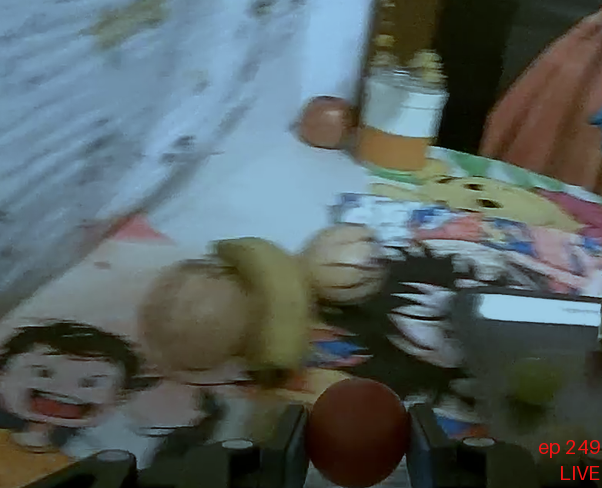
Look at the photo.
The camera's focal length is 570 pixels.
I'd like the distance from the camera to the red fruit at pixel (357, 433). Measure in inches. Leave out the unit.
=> 5.3
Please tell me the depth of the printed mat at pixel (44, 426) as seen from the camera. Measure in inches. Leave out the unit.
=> 8.8
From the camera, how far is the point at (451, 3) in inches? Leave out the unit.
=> 31.4
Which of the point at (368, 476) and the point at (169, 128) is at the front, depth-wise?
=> point at (368, 476)
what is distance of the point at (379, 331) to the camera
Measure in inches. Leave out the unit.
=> 13.0
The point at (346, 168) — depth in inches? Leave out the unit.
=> 23.5
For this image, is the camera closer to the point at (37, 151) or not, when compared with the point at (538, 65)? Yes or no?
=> Yes
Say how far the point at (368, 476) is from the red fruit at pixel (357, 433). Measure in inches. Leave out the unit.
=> 0.5
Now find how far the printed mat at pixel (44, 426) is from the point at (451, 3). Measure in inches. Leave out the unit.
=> 31.7
